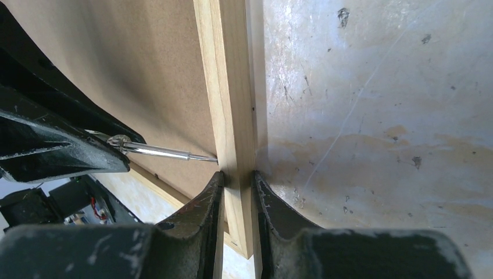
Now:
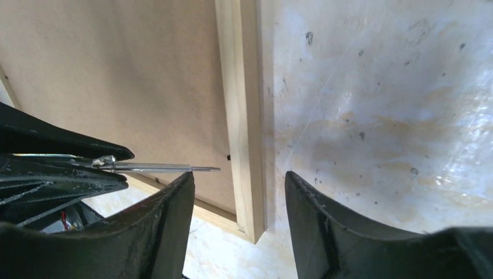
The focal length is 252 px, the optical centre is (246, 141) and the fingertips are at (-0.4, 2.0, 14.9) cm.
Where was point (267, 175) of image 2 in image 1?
[284, 194]
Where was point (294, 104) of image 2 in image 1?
[319, 110]
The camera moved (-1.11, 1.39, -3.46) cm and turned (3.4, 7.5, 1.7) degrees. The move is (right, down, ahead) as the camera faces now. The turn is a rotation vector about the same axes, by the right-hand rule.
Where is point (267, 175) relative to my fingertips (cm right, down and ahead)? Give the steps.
Same point in image 1: (284, 194)
Lens distortion: small
Corrected for the turn = (284, 194) rotated by (-3.4, -7.5, -1.7) degrees = (253, 208)
Disparity in y = 208 - 175 = 33 px
Pixels from centre = 208 - 141 = 67 px
Depth = (focal length * move down - pixels from centre * move ahead) / disparity = (252 * 1.39 - 67 * (-3.46)) / 33 = (350.28 - (-231.82)) / 33 = 582.1 / 33 = 17.6 cm
Right of the camera = (x - centre x) * depth / focal length = (267 - 246) * 17.6 / 252 = 1.5 cm
Down from the camera = (y - centre y) * depth / focal length = (175 - 141) * 17.6 / 252 = 2.4 cm
From the fingertips = (right, down, depth) - fingertips = (1.5, 2.4, 17.6) - (-0.4, 2.0, 14.9) = (1.9, 0.4, 2.7) cm
Would the fingertips close on that exact spot? no
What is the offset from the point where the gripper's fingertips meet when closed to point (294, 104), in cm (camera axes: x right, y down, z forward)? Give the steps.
Same point in image 1: (319, 110)
Lens distortion: small
Corrected for the turn = (319, 110) rotated by (-3.4, -7.5, -1.7) degrees = (283, 124)
Disparity in y = 124 - 104 = 20 px
Pixels from centre = 124 - 141 = -17 px
Depth = (focal length * move down - pixels from centre * move ahead) / disparity = (252 * 1.39 - (-17) * (-3.46)) / 20 = (350.28 - 58.82) / 20 = 291.46 / 20 = 14.6 cm
Right of the camera = (x - centre x) * depth / focal length = (294 - 246) * 14.6 / 252 = 2.8 cm
Down from the camera = (y - centre y) * depth / focal length = (104 - 141) * 14.6 / 252 = -2.1 cm
From the fingertips = (right, down, depth) - fingertips = (2.8, -2.1, 14.6) - (-0.4, 2.0, 14.9) = (3.2, -4.1, -0.3) cm
Would the fingertips close on that exact spot? no
